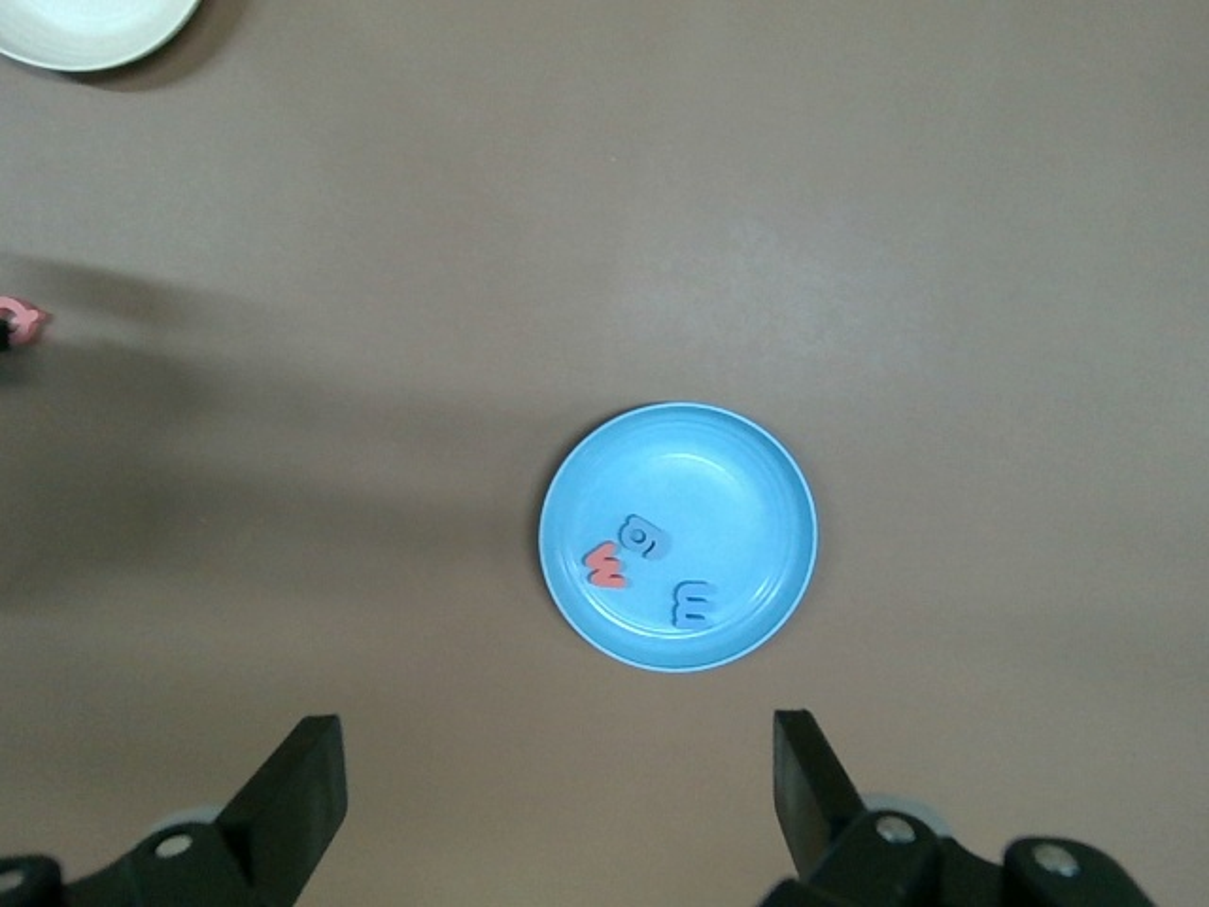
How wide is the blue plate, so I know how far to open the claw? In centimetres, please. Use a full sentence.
The breadth of the blue plate is about 19.8 cm.
